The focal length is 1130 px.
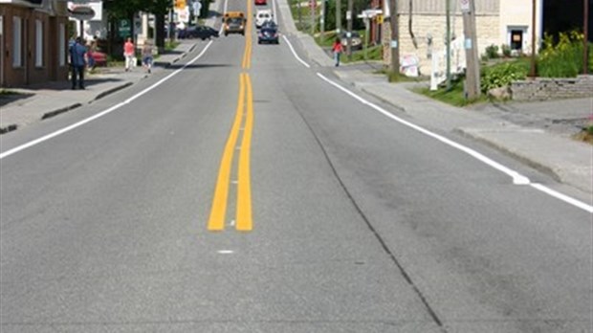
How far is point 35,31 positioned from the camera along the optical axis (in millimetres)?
44719

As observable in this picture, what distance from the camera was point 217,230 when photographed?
11.3m

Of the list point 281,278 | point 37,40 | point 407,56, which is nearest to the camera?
point 281,278

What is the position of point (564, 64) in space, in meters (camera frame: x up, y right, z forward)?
(3.14, 8.27, 34.84)

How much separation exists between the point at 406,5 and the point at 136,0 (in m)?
15.2

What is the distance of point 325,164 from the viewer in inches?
699

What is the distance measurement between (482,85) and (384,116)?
5.86m

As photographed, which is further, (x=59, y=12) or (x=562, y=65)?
(x=59, y=12)

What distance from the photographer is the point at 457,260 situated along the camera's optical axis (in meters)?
9.98

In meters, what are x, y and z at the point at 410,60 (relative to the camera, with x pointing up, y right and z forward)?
(5.22, 5.65, 55.81)

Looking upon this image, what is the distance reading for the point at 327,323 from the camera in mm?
7766

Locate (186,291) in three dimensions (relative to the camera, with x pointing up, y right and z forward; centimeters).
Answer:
(-96, -85, 871)

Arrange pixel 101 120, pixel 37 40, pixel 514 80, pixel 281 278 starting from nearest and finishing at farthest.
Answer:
1. pixel 281 278
2. pixel 101 120
3. pixel 514 80
4. pixel 37 40

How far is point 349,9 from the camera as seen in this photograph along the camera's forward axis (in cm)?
7619

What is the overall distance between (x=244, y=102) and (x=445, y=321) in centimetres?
2732

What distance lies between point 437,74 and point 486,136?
2036cm

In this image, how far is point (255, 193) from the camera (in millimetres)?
14000

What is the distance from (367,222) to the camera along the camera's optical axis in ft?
39.3

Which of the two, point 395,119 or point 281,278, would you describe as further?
point 395,119

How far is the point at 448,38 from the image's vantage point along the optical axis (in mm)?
39750

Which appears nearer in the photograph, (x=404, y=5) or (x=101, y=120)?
(x=101, y=120)

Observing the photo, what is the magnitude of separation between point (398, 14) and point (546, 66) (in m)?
27.0

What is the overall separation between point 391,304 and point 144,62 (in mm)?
53460
